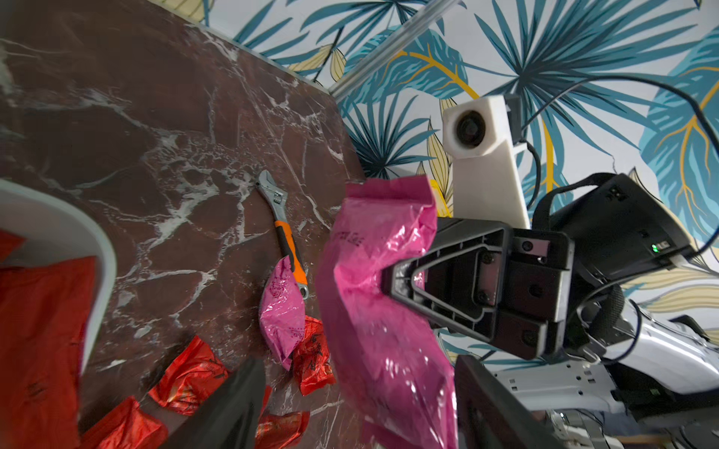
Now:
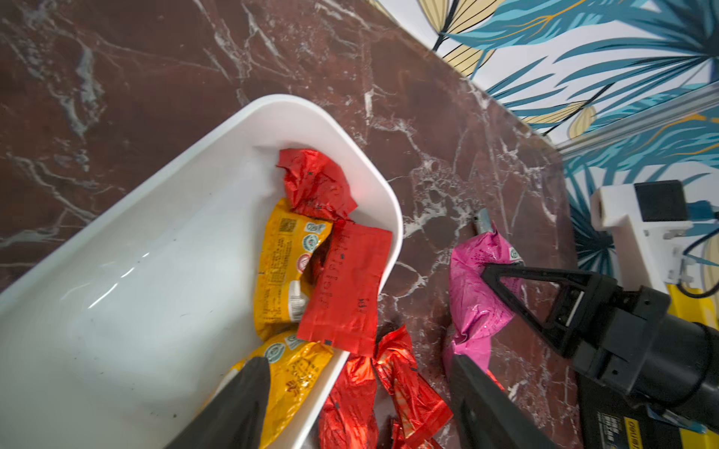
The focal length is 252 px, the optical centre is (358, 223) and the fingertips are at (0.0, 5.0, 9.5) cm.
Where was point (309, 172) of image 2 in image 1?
out of view
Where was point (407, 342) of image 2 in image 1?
[204, 353]
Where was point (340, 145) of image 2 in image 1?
out of view
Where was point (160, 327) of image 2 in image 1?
out of view
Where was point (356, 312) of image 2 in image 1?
[28, 407]
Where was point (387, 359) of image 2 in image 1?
[179, 388]
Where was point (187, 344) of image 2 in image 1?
out of view
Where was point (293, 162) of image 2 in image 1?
out of view
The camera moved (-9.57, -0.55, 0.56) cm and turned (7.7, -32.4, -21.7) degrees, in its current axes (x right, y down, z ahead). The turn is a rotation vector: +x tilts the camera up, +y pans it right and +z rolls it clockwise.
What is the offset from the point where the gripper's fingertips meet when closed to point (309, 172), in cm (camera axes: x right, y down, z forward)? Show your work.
Same point in image 1: out of view, so can't triangulate
Depth by eye: about 23.0 cm
Right of the camera: about -4.5 cm
Down from the camera: about -4.4 cm
From the fingertips = (right, down, depth) - fingertips = (-4.5, -4.4, 23.0) - (0.0, 5.0, 9.5) = (-4.5, -9.4, 13.5) cm
Is that point where the fingertips would close? no
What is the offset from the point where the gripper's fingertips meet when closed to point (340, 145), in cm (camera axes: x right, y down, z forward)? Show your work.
Same point in image 1: out of view, so can't triangulate
Depth by eye: about 22.9 cm
Right of the camera: about -1.6 cm
Down from the camera: about -6.6 cm
From the fingertips = (right, down, depth) - fingertips = (-1.6, -6.6, 22.9) - (0.0, 5.0, 9.5) = (-1.6, -11.6, 13.4) cm
Is that point where the fingertips would close? no
